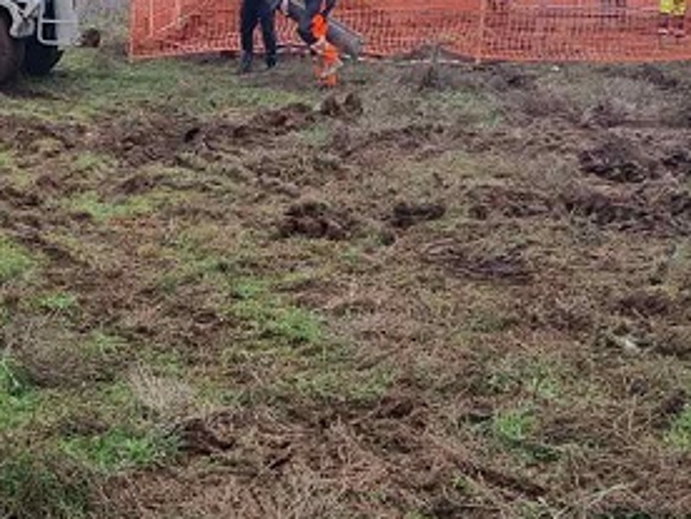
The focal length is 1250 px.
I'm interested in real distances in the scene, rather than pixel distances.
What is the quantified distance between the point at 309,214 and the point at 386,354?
2.37 m

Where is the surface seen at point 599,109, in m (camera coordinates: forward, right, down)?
(11.31, 2.28, -1.36)

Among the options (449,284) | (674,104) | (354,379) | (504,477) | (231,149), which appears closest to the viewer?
(504,477)

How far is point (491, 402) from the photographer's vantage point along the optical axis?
15.3 ft

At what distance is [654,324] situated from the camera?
5.59 meters

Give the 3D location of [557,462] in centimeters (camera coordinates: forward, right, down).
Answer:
(419, 68, 65)

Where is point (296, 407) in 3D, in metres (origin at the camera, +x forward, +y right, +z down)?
(4.55, -0.18, 0.52)

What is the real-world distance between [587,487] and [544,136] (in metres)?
6.37

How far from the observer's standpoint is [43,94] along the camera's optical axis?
11.8 m

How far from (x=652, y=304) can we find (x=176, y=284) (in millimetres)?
2221

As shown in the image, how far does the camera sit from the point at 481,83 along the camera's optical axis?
12.9 m

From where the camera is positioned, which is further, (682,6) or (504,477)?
(682,6)

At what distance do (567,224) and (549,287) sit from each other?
132 centimetres

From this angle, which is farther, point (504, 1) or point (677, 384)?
point (504, 1)

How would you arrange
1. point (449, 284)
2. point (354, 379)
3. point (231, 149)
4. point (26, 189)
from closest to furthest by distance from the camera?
point (354, 379) → point (449, 284) → point (26, 189) → point (231, 149)

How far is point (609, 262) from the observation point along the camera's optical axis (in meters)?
6.65

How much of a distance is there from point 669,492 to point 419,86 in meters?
8.99

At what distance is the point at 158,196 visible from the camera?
794 cm

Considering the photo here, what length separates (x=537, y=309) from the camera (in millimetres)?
5714

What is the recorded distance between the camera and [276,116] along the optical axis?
10.6 m

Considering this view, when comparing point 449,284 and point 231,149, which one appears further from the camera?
point 231,149

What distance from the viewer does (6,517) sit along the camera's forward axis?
3.55 metres

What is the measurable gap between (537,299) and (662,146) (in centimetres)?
431
